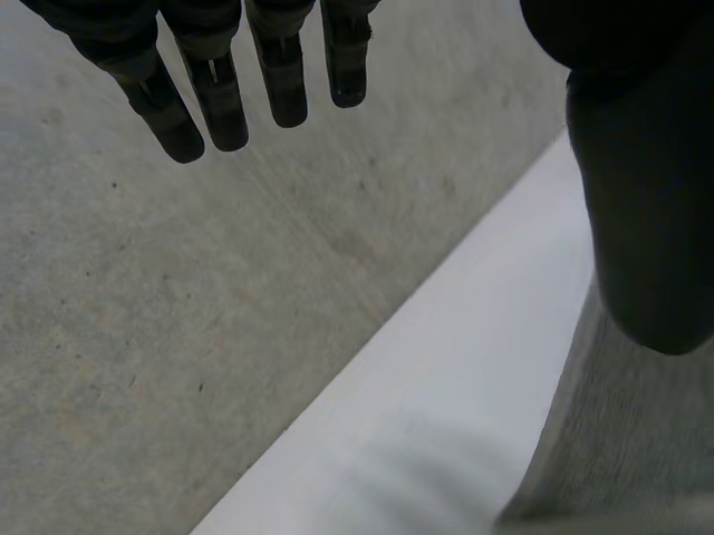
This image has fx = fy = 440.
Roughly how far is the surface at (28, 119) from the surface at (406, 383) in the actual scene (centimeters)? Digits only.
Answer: 44.4
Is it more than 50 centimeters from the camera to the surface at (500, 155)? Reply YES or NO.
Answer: YES
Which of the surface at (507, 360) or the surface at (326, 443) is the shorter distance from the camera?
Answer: surface at (507, 360)
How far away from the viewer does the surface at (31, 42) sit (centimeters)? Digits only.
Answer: 43.3
